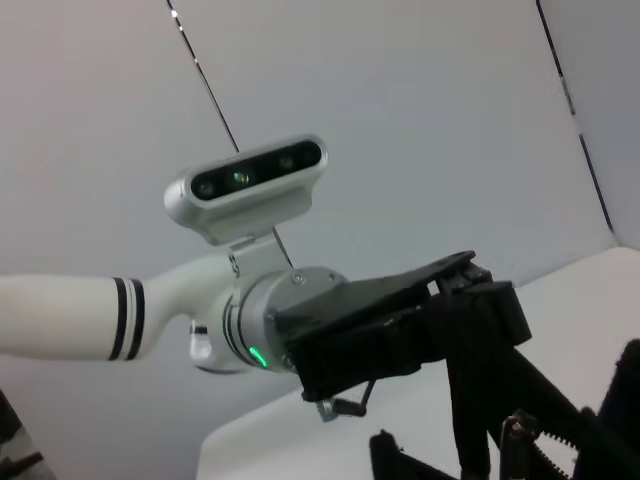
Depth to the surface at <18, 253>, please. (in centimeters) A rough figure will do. The surface at <18, 253> sits about 73 cm away.
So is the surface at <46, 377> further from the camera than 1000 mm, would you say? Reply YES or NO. NO
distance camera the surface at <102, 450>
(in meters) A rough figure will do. 0.79 m, roughly.
